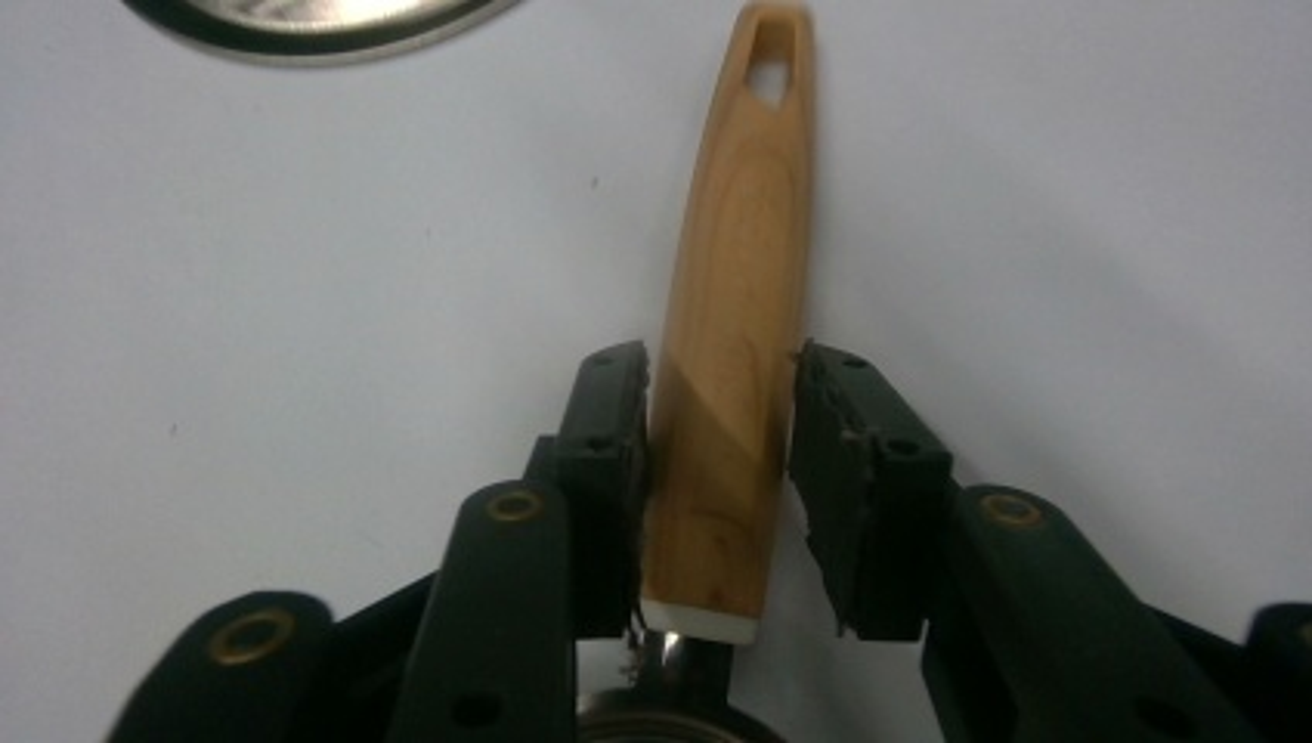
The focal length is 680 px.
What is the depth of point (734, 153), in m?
0.12
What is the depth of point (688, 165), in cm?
13.8
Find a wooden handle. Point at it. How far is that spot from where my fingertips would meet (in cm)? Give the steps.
Where the fingertips would meet: pixel (708, 409), depth ≈ 11.2 cm
Wooden handle: pixel (722, 397), depth ≈ 9.5 cm
Ahead = object depth - fingertip depth = 9.5 - 11.2 = -1.7 cm
Right of the fingertips ≈ 0.1 cm
Down from the fingertips ≈ -0.3 cm
Distance = √(ahead² + right² + down²) = √((-1.7)² + 0.1² + (-0.3)²) = 1.7 cm
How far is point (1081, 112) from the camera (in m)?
0.14
